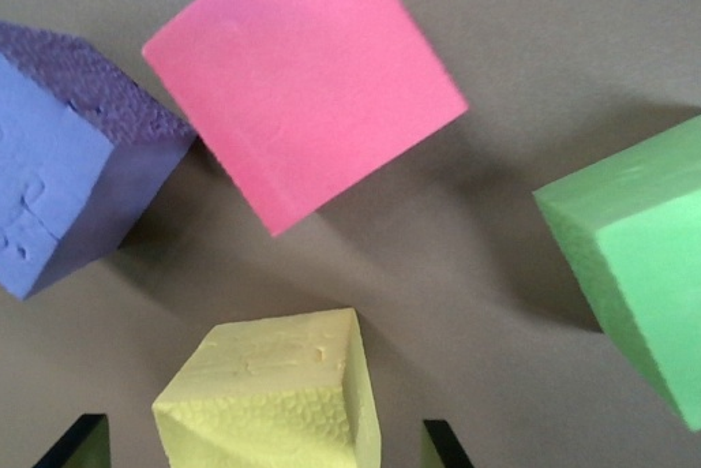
- If the image were spun a whole turn in its own plane, would the green block @ (638, 220) lie to the left or right of the pink block @ (299, 66)?
(A) left
(B) right
- (B)
- In a y-up frame laid over the photo, is the y component of the offset vector from the green block @ (638, 220) toward the yellow block @ (269, 427) negative or positive?
(A) negative
(B) positive
- (A)
- Pushing it away from the image centre, which direction does the green block @ (638, 220) go: left or right?
(A) left
(B) right
- (B)
- If the screen darkens row by row starting at the top, which of the pink block @ (299, 66) or the green block @ (638, 220) goes dark first?
(A) the pink block
(B) the green block
- (A)
- A scan reads the image's pixels row by row starting from the bottom. Which does it reach first, the pink block @ (299, 66) or the yellow block @ (269, 427)?
(A) the pink block
(B) the yellow block
- (B)
